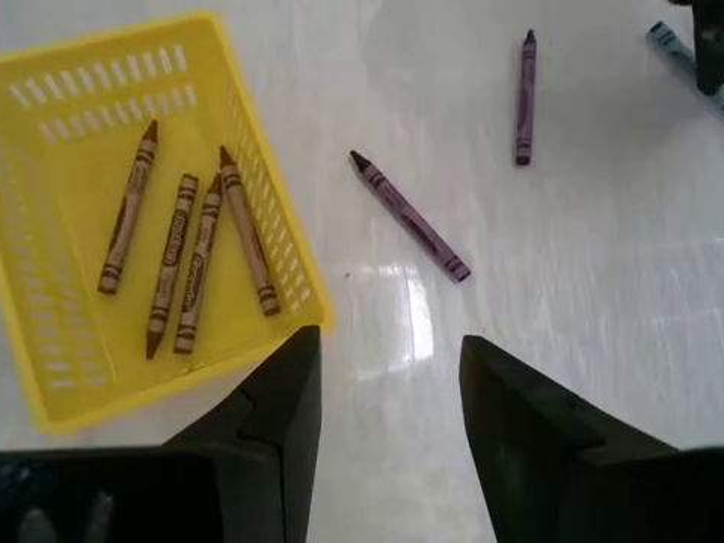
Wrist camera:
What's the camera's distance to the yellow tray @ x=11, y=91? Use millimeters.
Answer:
209 mm
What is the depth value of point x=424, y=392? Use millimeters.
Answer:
252 mm
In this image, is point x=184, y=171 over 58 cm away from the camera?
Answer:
No
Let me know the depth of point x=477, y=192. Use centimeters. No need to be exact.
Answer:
29 cm
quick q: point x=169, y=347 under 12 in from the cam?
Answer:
Yes
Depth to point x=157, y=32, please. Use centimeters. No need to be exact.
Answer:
22 cm
